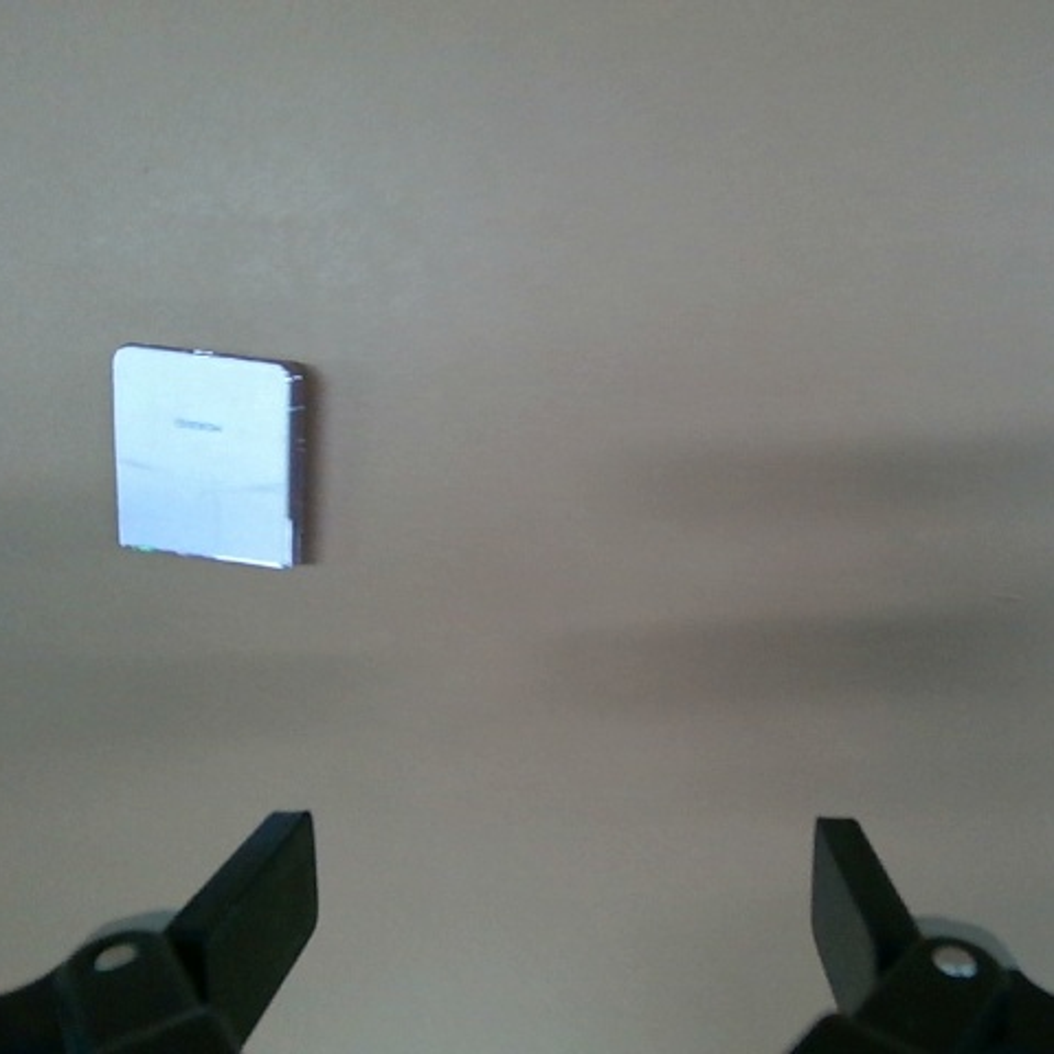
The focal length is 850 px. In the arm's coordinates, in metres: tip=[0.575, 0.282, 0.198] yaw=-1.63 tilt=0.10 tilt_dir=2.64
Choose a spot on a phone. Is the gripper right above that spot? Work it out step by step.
Phone: at (211, 427)
Going straight down, the gripper lands at: (619, 570)
Error right in the picture ~ -0.163 m
Error up in the picture ~ 0.065 m
Picture right, in the arm's axes = (cos(yaw), sin(yaw)) = (cos(-1.63), sin(-1.63)) = (-0.059, -0.998)
Picture up, in the arm's axes = (-sin(yaw), cos(yaw)) = (0.998, -0.059)
Move = error right * picture right + error up * picture up = -0.163 * (-0.059, -0.998) + 0.065 * (0.998, -0.059) = (0.074, 0.159) m
New position = tip + move = (0.575, 0.282) + (0.074, 0.159) = (0.649, 0.441) m
Length of the move = sqrt(0.074**2 + 0.159**2) = 0.175 m
Lined up (within 0.02 m)? 0.175 >= 0.02, so no
